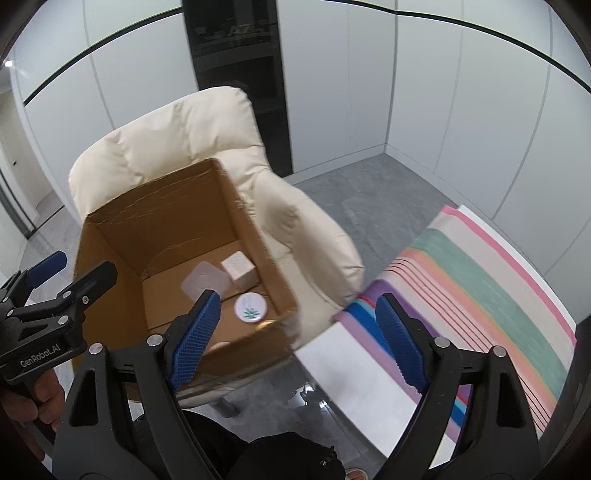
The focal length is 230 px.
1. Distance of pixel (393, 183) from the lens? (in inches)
Somewhere near 50.0 in.
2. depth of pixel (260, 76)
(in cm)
It's roughly 79.0 cm from the lens.
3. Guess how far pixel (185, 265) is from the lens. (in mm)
It's roughly 468 mm from the lens.
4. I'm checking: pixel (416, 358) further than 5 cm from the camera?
Yep.
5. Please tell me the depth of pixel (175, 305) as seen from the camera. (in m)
Approximately 0.402 m.
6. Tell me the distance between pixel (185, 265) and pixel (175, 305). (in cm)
The distance is about 9.9 cm.
